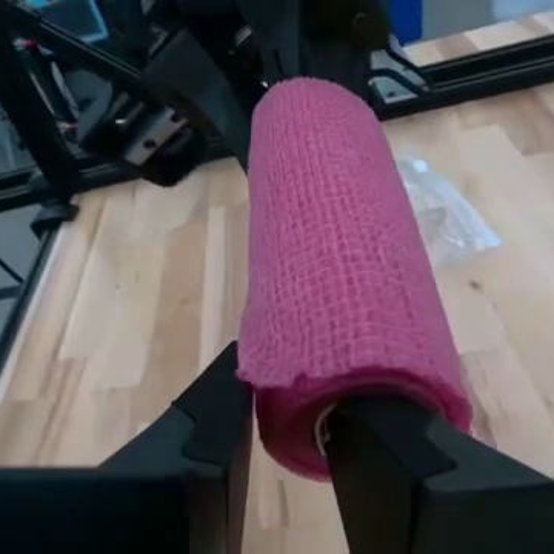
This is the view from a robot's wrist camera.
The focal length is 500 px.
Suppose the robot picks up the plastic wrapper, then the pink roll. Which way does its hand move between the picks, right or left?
left
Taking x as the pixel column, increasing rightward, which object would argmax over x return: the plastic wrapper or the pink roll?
the plastic wrapper
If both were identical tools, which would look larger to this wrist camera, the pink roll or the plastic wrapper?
the pink roll
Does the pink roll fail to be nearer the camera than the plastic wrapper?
no
